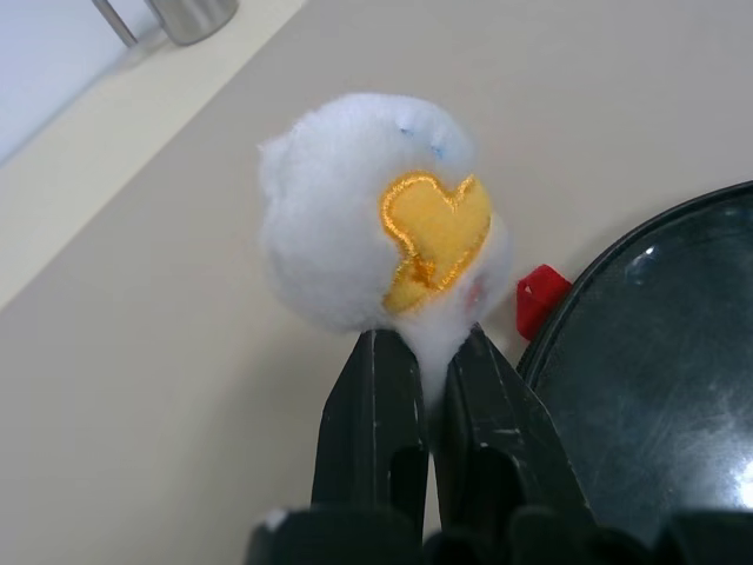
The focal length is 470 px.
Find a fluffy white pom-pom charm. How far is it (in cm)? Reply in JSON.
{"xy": [377, 212], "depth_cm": 7.6}
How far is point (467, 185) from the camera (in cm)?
8.2
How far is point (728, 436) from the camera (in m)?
0.130
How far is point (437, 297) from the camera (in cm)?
7.8
